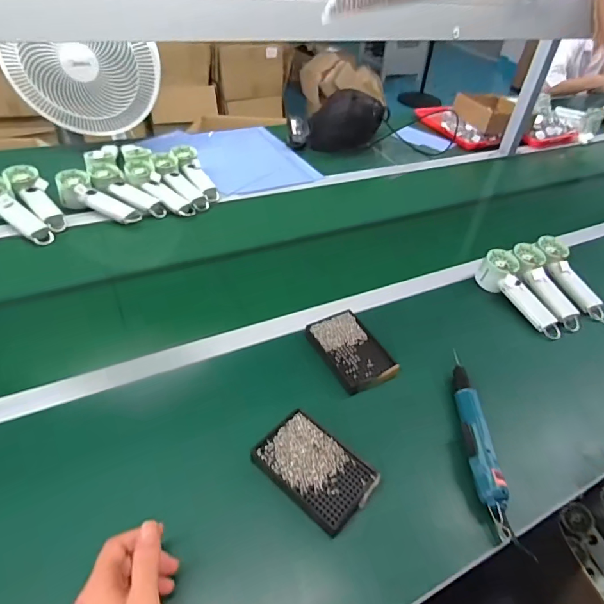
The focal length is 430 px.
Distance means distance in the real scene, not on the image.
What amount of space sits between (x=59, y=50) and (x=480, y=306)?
111.2 centimetres

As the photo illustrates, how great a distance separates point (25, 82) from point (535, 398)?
1.32 m

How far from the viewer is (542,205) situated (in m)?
1.11

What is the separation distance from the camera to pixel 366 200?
1249 millimetres

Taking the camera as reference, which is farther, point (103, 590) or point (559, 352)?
point (559, 352)

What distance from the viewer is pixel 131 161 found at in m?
1.03

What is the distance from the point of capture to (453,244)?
1.42 metres

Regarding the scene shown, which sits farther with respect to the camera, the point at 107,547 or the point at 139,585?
the point at 107,547

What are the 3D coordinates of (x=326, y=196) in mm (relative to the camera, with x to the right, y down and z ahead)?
(74, -306, 1204)

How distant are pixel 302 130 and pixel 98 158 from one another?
1.919 feet

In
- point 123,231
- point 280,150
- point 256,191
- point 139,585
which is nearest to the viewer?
point 139,585

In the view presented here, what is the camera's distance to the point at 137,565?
15.34 inches

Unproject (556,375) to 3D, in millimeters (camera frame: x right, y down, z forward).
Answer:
(453, 126, 737)

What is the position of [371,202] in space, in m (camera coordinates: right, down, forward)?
(0.212, -0.304, 1.256)

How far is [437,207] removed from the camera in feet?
4.40

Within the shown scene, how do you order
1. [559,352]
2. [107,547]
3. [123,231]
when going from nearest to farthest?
[107,547] < [559,352] < [123,231]

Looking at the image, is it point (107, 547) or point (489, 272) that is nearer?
point (107, 547)

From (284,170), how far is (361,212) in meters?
0.26

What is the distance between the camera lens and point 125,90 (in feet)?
3.49

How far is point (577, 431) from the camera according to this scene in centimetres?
68.8

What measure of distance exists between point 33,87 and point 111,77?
19.3 centimetres

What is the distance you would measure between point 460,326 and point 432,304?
72mm

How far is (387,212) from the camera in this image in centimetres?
128.8
